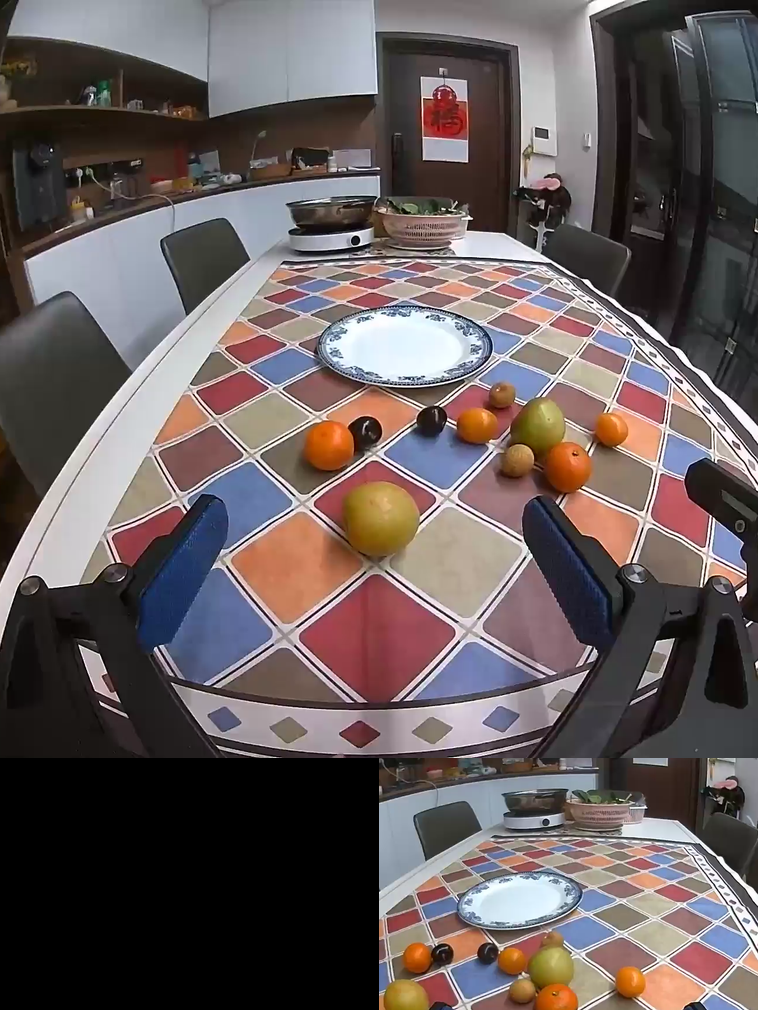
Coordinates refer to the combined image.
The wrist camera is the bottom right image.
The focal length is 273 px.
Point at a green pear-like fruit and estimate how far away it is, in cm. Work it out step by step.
Pixel: (551, 967)
Endpoints: (528, 970), (573, 964)
Span in the image = sqrt((573 - 528)^2 + (970 - 964)^2) = 45 px
Real span: about 4.6 cm
Depth = focal length * real span / span in the image = 273 * 4.6 / 45 = 27.9 cm
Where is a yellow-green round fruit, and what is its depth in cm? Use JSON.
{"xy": [406, 1001], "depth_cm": 22.3}
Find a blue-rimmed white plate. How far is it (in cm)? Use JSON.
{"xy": [520, 900], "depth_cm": 47.1}
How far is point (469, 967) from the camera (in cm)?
32.4
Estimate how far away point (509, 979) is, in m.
0.306
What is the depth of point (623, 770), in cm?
219.5
